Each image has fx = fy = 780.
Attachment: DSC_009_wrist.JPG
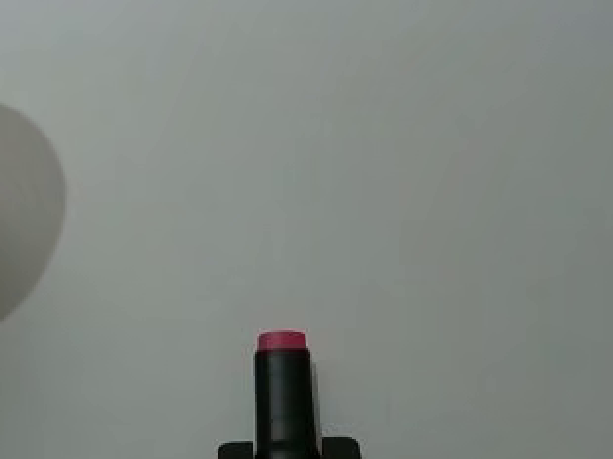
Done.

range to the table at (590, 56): 0.243 metres
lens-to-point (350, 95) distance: 0.236 metres
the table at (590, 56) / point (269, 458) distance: 0.164 metres
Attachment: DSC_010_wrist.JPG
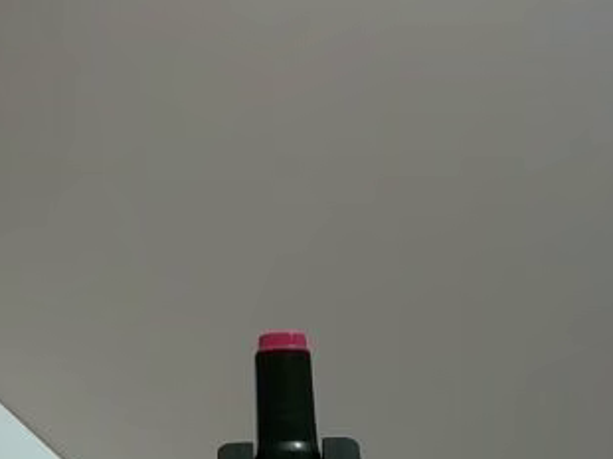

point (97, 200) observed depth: 0.557 metres
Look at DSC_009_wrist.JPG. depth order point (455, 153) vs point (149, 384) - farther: point (455, 153)
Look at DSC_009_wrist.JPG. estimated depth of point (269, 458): 0.150 metres
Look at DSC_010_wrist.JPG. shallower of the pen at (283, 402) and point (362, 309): the pen at (283, 402)
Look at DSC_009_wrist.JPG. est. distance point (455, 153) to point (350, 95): 0.036 metres
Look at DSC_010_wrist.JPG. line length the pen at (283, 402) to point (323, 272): 0.284 metres
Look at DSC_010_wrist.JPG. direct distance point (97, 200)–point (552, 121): 0.326 metres
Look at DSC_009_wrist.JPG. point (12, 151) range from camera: 0.225 metres
